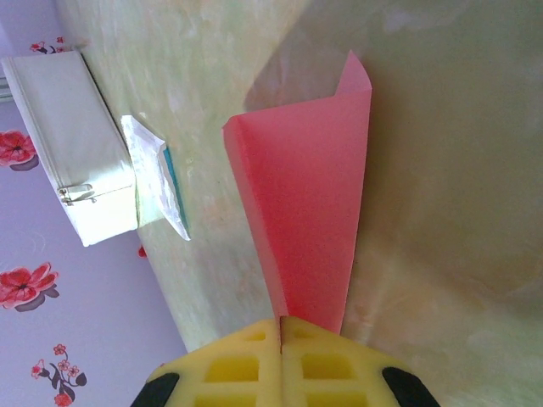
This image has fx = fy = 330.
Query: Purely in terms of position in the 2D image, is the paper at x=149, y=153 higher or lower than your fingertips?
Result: higher
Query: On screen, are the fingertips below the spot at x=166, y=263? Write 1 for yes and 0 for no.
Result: 1
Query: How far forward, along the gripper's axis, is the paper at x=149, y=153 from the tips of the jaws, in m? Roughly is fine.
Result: 0.23
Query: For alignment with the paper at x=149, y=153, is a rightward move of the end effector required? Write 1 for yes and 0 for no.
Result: 0
